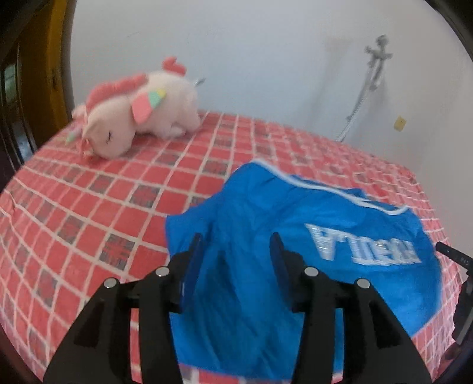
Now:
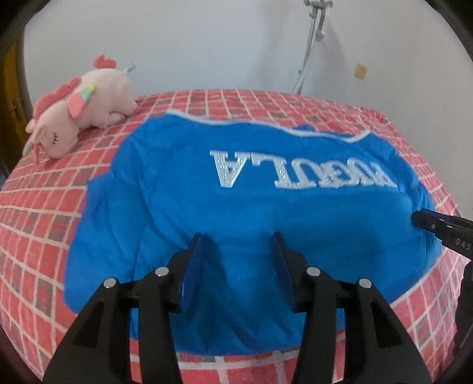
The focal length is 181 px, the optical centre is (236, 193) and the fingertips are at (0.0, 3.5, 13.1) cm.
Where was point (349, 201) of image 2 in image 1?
[390, 278]
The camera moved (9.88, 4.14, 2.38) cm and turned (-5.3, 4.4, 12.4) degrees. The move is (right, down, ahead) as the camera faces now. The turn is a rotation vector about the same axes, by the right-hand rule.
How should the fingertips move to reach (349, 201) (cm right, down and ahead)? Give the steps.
Same point in image 1: (390, 278)
Lens distortion: too large to triangulate
Estimated depth ≈ 15.6 cm
Right of the camera ≈ 11.4 cm
Down from the camera ≈ 0.9 cm
From the fingertips = (right, down, depth) - fingertips = (11.4, 0.9, 15.6) - (0.0, 3.5, 13.1) = (11.4, -2.6, 2.5) cm
Between the fingers? no
